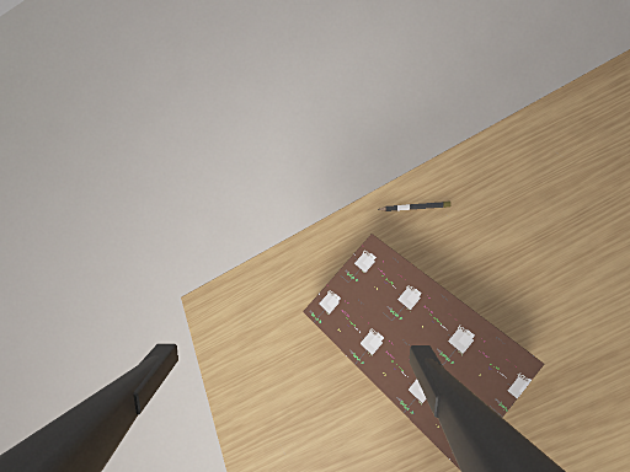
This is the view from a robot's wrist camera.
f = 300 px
Checking: how far is the box at pixel 416,312 from the spot at pixel 565,4 (m)? 1.99 meters
Between the pencil at pixel 416,207 and the spot at pixel 188,54, what's closest to the camera? The pencil at pixel 416,207
The spot at pixel 241,123 is how far from the camera (m)? 1.77 meters
Distance to the spot at pixel 180,82 exceeds distance to the box at pixel 416,312 by how much (m)? 1.64 meters
Between the spot at pixel 565,4 and the spot at pixel 491,290, what's closest to the camera? The spot at pixel 491,290
When you look at this photo, can you tell me which of the two, the spot at pixel 297,25 or the spot at pixel 608,48, is positioned farther away from the camera that took it? The spot at pixel 297,25
How far is the pencil at pixel 416,207 from the spot at pixel 241,123 (m)? 1.55 meters
